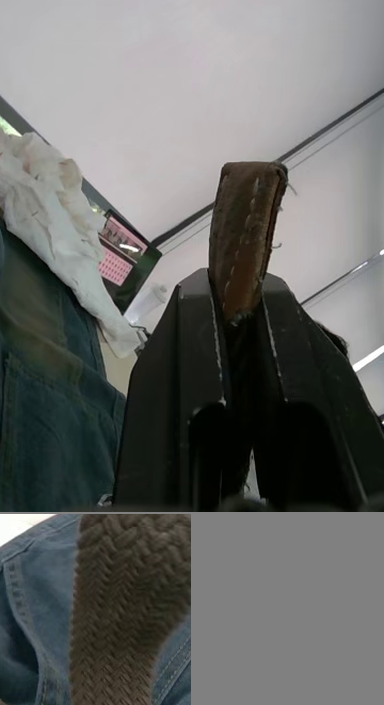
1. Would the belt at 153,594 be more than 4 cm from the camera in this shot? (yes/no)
yes
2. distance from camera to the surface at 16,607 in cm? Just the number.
24.7
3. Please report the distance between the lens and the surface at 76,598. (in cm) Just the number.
7.8
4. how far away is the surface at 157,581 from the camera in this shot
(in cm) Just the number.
7.0
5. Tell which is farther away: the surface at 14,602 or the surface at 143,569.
surface at 14,602
